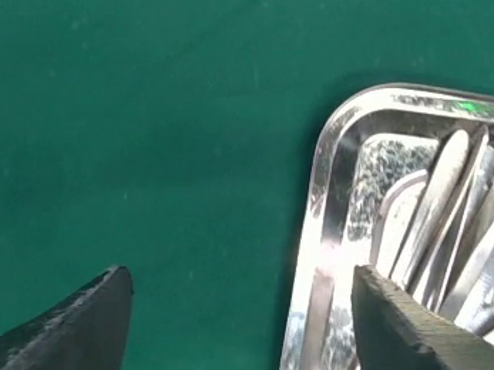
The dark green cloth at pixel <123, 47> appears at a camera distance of 0.220 m.
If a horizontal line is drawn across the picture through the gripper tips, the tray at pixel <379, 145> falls above it.
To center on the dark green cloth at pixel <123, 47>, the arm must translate left.
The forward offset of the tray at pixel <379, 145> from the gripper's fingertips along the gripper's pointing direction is 0.089 m.
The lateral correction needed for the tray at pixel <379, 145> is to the right.
